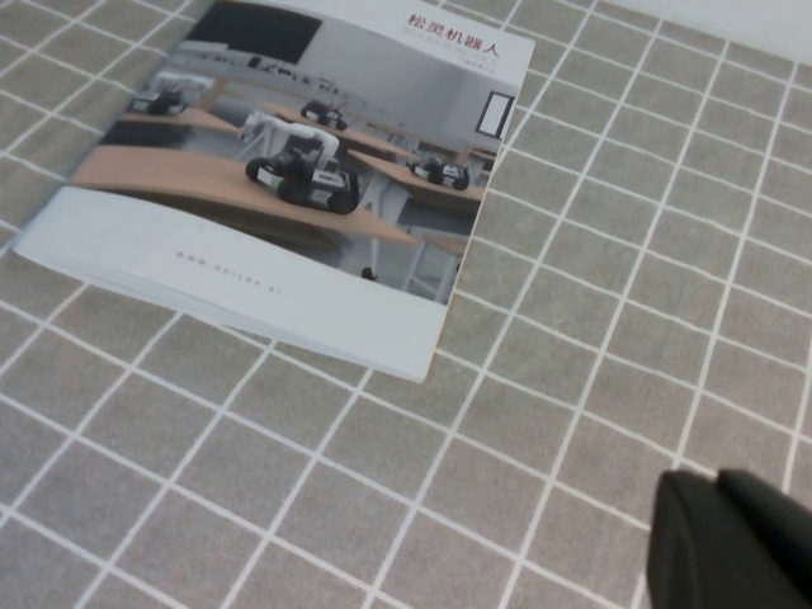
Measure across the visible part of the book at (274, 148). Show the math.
Real size ≈ 20.9 cm
Edge pixels: (131, 101), (476, 215)
Apparent size = √((476 − 131)² + (215 − 101)²) = 363 px
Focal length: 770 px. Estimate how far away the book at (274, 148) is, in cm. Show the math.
Distance = focal length × real size ÷ apparent size = 770 × 20.9 ÷ 363 = 44.3 cm
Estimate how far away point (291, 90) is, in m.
0.461
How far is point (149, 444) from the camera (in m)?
0.333
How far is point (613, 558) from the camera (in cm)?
32.4
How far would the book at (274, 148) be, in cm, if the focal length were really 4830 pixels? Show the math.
Distance = focal length × real size ÷ apparent size = 4830 × 20.9 ÷ 363 = 278.1 cm
